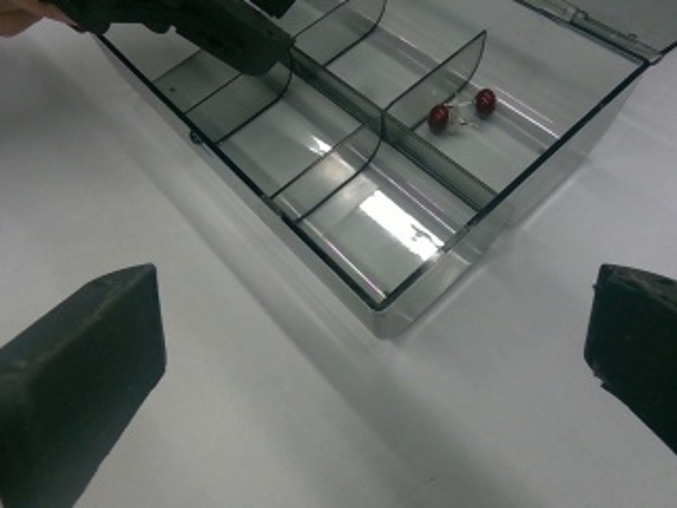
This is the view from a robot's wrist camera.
Distance to the spot at (309, 151) exceeds distance to the spot at (267, 477) by how much?
Answer: ~5.4 cm.
What's the depth of the spot at (233, 485) in this frame?
Answer: ~14.8 cm.
how far behind the spot at (337, 418), depth-wise, is the spot at (244, 79)?
Answer: ~7.1 cm.
What's the camera depth reading for the spot at (381, 30)?
Answer: ~23.0 cm.
What's the depth of the spot at (331, 329) in this frame?
Answer: ~16.7 cm.
